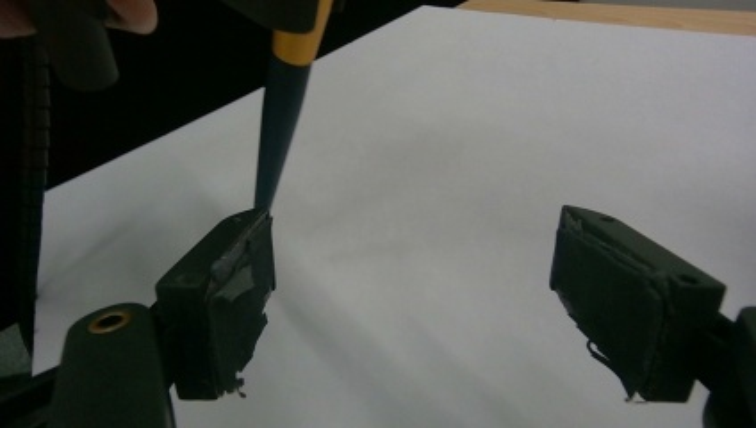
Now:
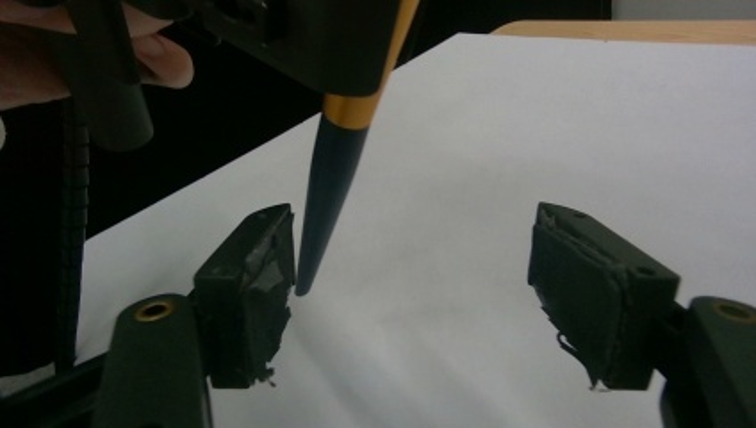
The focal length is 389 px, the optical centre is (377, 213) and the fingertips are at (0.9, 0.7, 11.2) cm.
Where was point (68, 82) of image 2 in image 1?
[35, 20]
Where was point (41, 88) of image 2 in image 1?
[7, 23]
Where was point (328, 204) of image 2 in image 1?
[278, 142]
